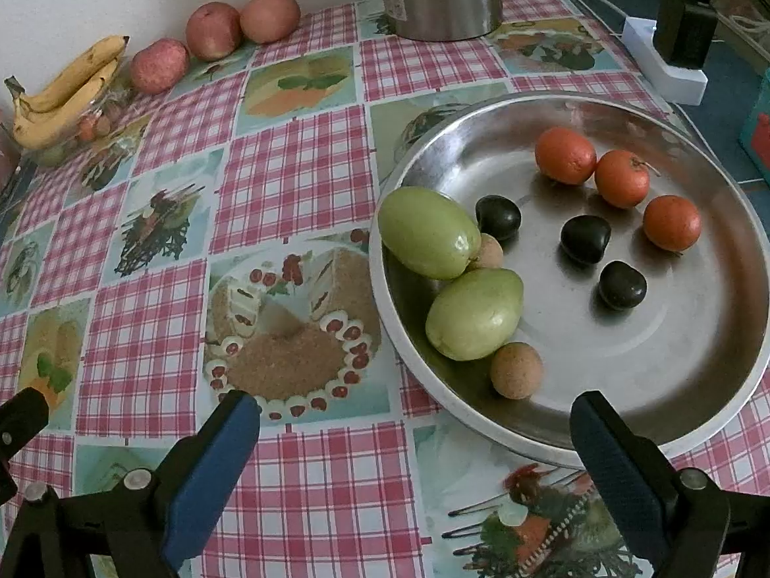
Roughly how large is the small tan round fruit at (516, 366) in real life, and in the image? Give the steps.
Physical size ≈ 2.6 cm
Endpoints: (516, 342), (516, 399)
Size in the image = 399 - 342 = 57 px
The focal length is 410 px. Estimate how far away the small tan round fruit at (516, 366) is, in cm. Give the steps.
Distance = focal length · physical size / size in the image = 410 · 2.6 / 57 = 18.7 cm
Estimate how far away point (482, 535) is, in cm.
15.8
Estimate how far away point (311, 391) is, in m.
0.206
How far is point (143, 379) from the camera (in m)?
0.220
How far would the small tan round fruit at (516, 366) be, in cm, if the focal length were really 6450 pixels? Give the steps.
Distance = focal length · physical size / size in the image = 6450 · 2.6 / 57 = 294.2 cm
